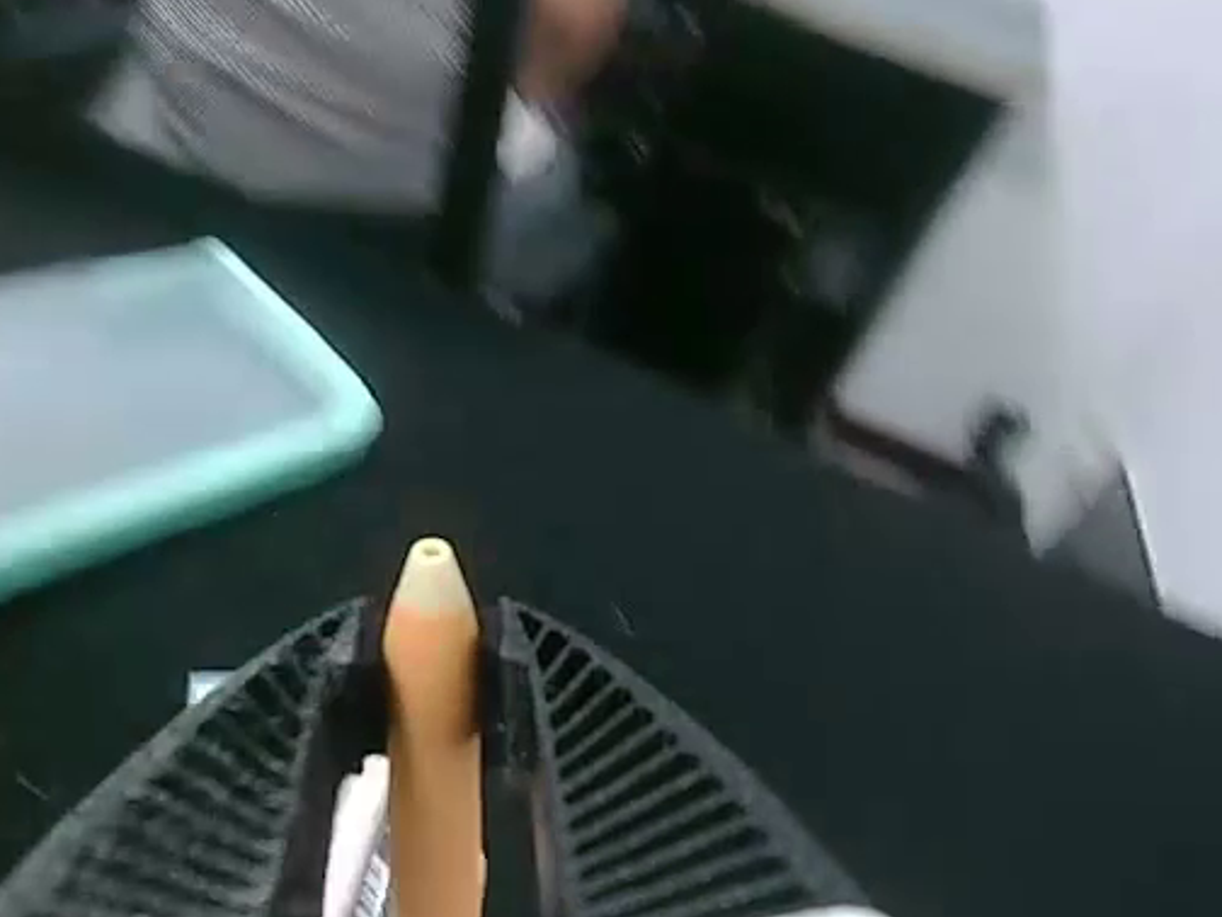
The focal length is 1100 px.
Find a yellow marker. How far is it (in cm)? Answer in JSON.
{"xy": [432, 622], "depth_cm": 12.9}
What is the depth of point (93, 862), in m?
0.086
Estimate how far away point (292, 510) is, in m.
0.373
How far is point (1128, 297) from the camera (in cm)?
148.0
